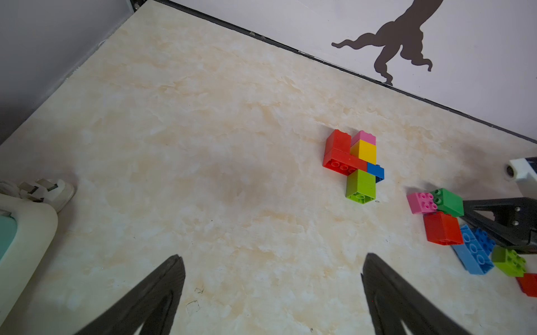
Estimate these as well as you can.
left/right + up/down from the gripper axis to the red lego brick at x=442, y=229 Right 26.8cm; down 13.4cm
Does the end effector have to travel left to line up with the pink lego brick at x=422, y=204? No
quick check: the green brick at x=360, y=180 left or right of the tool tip Right
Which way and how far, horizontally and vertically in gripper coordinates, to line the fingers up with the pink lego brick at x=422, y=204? Right 25.5cm; down 11.6cm
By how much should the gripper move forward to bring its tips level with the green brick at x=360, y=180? 18.9cm
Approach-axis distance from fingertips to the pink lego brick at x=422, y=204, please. 18.8cm
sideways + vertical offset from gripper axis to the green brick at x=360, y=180 Right 14.2cm; down 7.3cm
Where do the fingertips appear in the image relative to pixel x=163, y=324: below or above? Above
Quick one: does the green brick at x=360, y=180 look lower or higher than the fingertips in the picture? Higher
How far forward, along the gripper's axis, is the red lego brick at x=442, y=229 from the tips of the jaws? 15.3cm
